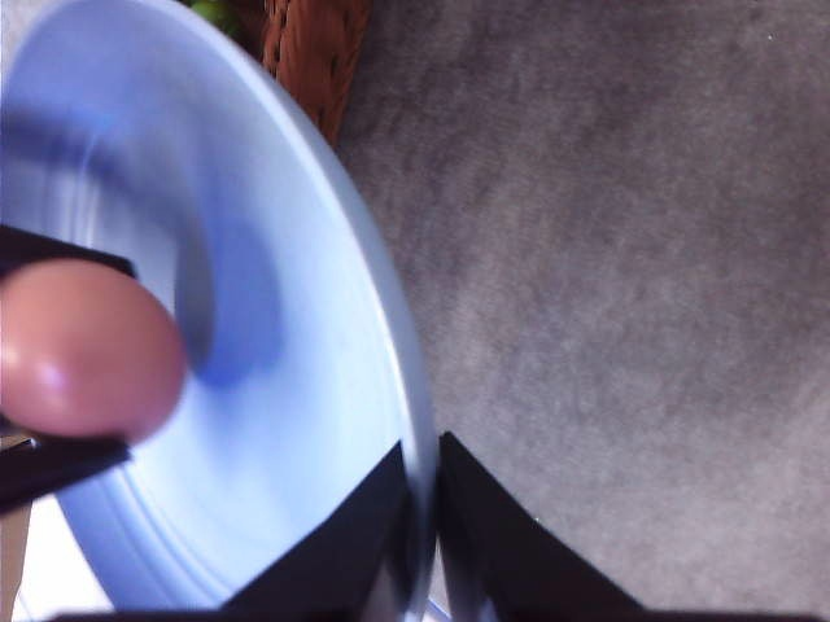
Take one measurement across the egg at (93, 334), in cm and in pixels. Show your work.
Real span ≈ 4.7 cm
Edges: (93, 263), (93, 436)
Apparent span = 436 - 263 = 173 px
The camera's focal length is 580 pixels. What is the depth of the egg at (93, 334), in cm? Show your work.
Distance from the camera = focal length · real span / apparent span = 580 · 4.7 / 173 = 15.8 cm
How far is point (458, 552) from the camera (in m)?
0.088
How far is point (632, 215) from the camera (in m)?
0.203
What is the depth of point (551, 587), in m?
0.069
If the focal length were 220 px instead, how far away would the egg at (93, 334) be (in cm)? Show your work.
Distance from the camera = focal length · real span / apparent span = 220 · 4.7 / 173 = 6.0 cm
